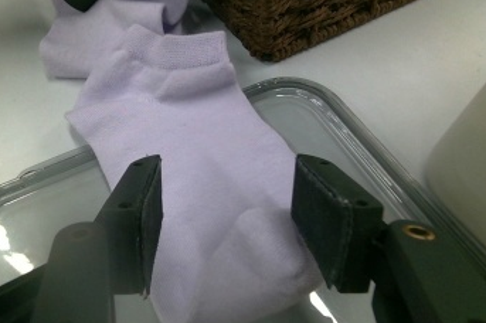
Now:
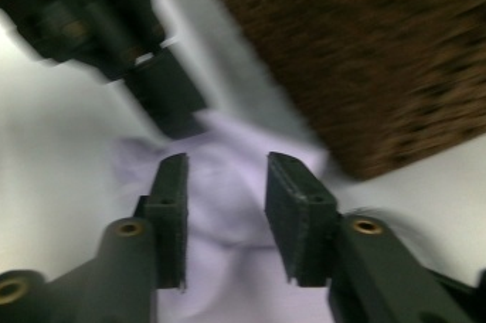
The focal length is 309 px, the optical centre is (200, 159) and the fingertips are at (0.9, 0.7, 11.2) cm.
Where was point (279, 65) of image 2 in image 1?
out of view
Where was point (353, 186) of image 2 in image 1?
[268, 68]
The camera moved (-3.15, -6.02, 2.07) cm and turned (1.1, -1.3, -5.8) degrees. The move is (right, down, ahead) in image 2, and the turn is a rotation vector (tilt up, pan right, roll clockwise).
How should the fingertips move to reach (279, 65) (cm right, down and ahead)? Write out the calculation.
In image 1: out of view, so can't triangulate
Depth by eye ≈ 19.0 cm
Right of the camera = (x - centre x) · depth / focal length = (279 - 200) · 19.0 / 309 = 4.9 cm
Down from the camera = (y - centre y) · depth / focal length = (65 - 159) · 19.0 / 309 = -5.8 cm
Offset = (right, down, depth) - fingertips = (4.9, -5.8, 19.0) - (0.9, 0.7, 11.2) = (4.0, -6.5, 7.8) cm
Between the fingers? no
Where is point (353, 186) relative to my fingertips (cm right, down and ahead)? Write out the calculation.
In image 1: (268, 68)
Lens distortion: small
Corrected for the turn = (268, 68) rotated by (-1.1, 1.3, 5.8) degrees = (284, 82)
Shift in y = 82 - 186 = -104 px
Pixels from centre = 82 - 159 = -77 px
Depth = (focal length · move down - pixels from centre · move ahead) / shift = (309 · (-6.02) - (-77) · 2.07) / (-104) = (-1860.18 - (-159.39)) / (-104) = -1700.79 / (-104) = 16.4 cm
Right of the camera = (x - centre x) · depth / focal length = (353 - 200) · 16.4 / 309 = 8.1 cm
Down from the camera = (y - centre y) · depth / focal length = (186 - 159) · 16.4 / 309 = 1.4 cm
Offset = (right, down, depth) - fingertips = (8.1, 1.4, 16.4) - (0.9, 0.7, 11.2) = (7.2, 0.7, 5.2) cm
Between the fingers? no
